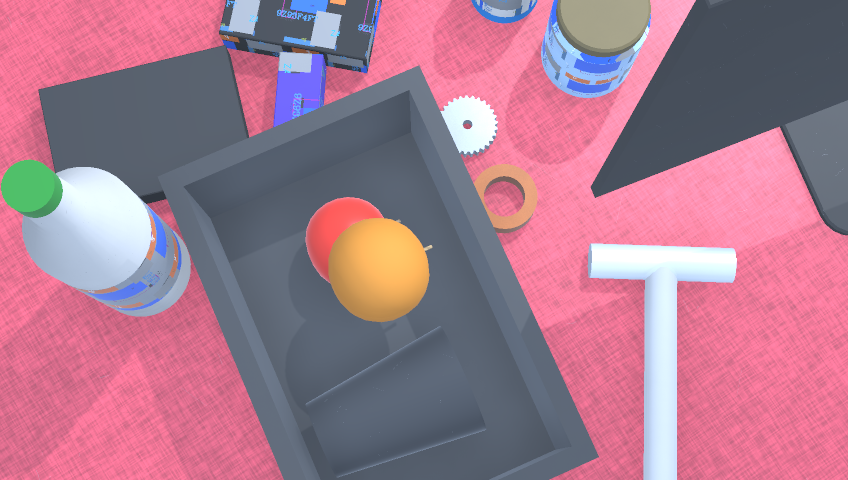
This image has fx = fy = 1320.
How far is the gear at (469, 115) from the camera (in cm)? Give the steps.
True size: about 4.7 cm
Endpoints: (460, 96), (484, 149)
Size in pixels = sqrt((484 - 460)^2 + (149 - 96)^2) = 58 px
Depth = focal length * true size / size in pixels = 1320 * 4.7 / 58 = 107.0 cm
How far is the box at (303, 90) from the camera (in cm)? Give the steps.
True size: about 3.7 cm
Endpoints: (276, 88), (324, 92)
Size in pixels = sqrt((324 - 276)^2 + (92 - 88)^2) = 48 px
Depth = focal length * true size / size in pixels = 1320 * 3.7 / 48 = 101.8 cm
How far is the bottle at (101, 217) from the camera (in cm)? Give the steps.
True size: about 7.3 cm
Endpoints: (67, 283), (121, 181)
Size in pixels = sqrt((121 - 67)^2 + (283 - 181)^2) = 115 px
Depth = focal length * true size / size in pixels = 1320 * 7.3 / 115 = 83.8 cm
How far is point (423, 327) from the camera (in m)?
1.02
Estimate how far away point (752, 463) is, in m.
1.01
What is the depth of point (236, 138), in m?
1.02
